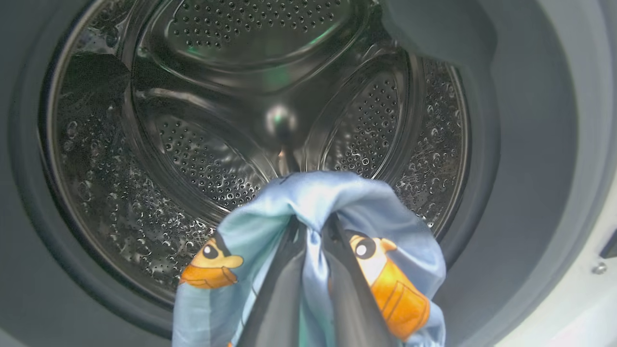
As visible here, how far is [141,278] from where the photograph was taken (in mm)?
225

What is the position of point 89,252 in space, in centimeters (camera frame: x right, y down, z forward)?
(-18.2, 7.1, 19.3)

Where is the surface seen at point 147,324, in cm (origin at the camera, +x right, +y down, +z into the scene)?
(-13.7, 13.5, 19.9)

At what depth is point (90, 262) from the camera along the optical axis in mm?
190

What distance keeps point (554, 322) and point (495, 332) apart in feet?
0.17

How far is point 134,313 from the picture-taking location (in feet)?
0.65

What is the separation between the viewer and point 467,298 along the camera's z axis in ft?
0.55

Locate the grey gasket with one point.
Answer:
[520, 169]

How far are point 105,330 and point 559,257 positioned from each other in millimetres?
303

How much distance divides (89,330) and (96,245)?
0.07 meters

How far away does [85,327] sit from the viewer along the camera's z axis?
15.5 cm

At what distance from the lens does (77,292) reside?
16.6 cm

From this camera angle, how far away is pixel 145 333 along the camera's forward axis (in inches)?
7.48

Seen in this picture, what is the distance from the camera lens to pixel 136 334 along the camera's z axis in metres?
0.18

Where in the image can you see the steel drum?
[202, 159]

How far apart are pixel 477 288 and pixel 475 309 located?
0.01m
